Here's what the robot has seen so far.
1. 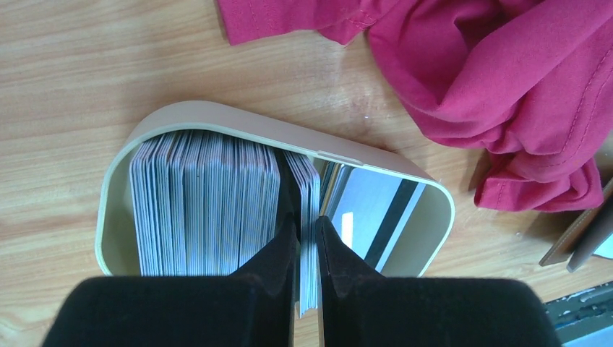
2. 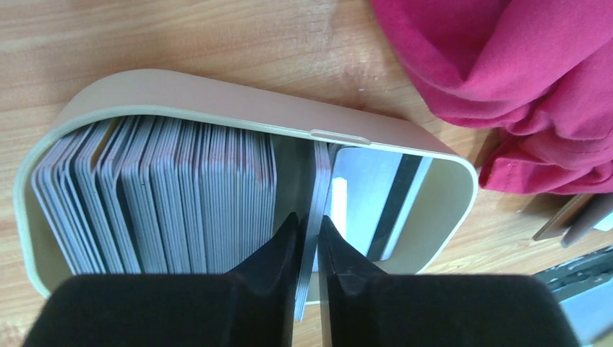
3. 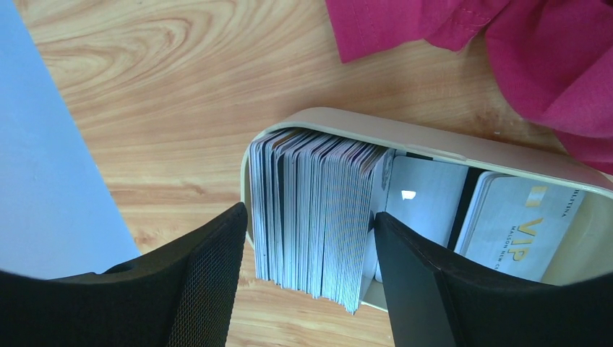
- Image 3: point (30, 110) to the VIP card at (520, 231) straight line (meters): 0.390
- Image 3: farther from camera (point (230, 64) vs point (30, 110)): point (30, 110)
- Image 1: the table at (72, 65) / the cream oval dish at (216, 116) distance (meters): 0.069
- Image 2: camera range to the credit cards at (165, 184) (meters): 0.084
